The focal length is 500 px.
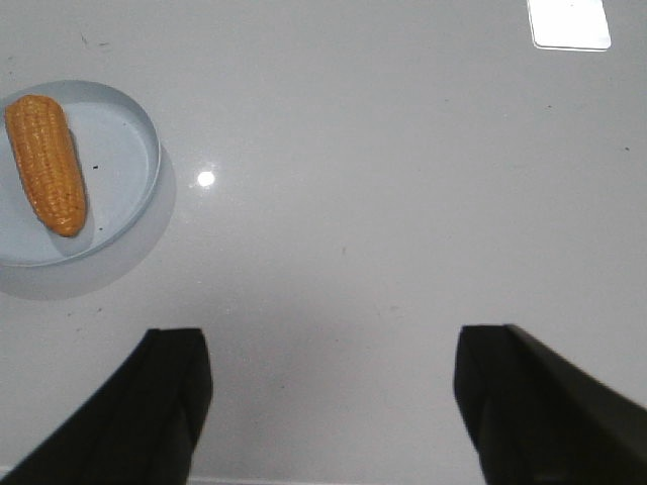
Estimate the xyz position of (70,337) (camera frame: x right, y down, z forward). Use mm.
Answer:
(-190, 81, 381)

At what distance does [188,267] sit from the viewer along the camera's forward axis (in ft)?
1.331

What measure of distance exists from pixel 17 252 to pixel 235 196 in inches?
7.09

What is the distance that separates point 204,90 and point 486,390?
1.464 feet

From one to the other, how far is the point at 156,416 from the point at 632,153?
493mm

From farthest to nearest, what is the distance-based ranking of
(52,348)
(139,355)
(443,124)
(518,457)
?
1. (443,124)
2. (52,348)
3. (139,355)
4. (518,457)

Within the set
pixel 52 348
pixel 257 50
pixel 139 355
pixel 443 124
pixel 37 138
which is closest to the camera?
pixel 139 355

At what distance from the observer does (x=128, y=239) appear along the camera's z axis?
1.366 feet

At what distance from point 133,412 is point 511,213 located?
39.7 centimetres

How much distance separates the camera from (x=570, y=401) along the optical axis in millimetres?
82

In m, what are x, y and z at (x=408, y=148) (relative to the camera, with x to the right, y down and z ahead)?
(0.081, -0.076, 0.455)

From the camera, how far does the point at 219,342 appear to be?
14.98 inches

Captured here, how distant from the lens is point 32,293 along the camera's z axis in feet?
1.300

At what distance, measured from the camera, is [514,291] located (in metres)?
0.399

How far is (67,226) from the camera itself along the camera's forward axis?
39.2 cm

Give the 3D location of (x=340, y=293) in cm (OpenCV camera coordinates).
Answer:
(1.6, 5.0, 39.7)

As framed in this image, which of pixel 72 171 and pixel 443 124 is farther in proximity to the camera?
pixel 443 124

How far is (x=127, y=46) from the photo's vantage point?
50.4 centimetres

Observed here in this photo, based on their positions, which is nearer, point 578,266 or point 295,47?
point 578,266

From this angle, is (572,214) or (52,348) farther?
(572,214)

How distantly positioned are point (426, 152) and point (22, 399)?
0.378 m

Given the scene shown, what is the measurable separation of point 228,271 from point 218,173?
9.4 centimetres

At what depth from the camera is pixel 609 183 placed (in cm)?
44.1
